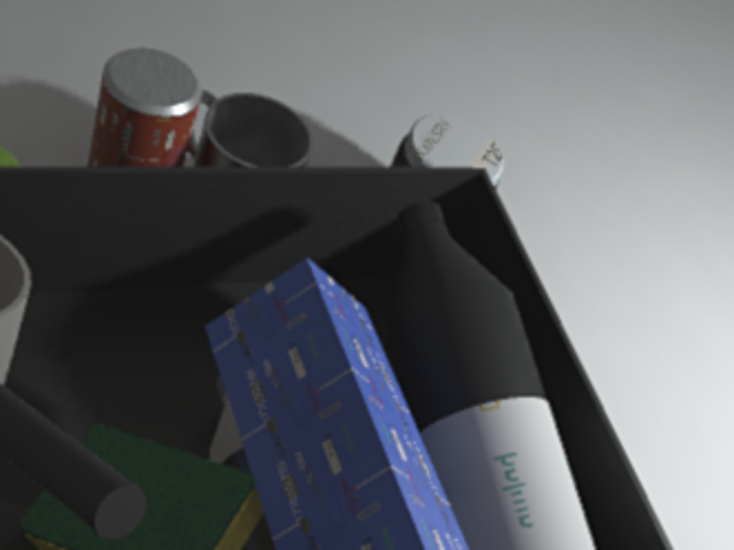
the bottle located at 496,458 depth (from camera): 64.4 centimeters
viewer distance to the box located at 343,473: 55.0 centimeters
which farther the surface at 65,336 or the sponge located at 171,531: The surface at 65,336
